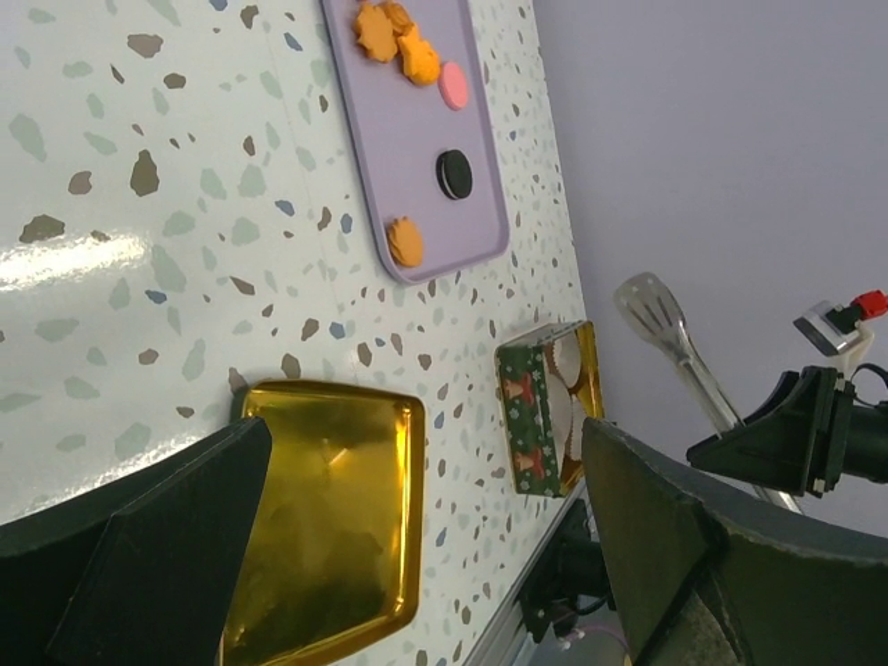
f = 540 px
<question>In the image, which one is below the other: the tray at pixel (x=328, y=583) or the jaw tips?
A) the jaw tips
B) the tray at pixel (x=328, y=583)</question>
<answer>B) the tray at pixel (x=328, y=583)</answer>
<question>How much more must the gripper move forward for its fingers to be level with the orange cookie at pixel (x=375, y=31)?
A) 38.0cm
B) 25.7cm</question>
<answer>A) 38.0cm</answer>
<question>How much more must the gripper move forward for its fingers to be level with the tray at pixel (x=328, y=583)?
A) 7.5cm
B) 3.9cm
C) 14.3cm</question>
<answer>B) 3.9cm</answer>
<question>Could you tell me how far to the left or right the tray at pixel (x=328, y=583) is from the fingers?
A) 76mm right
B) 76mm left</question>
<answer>B) 76mm left</answer>
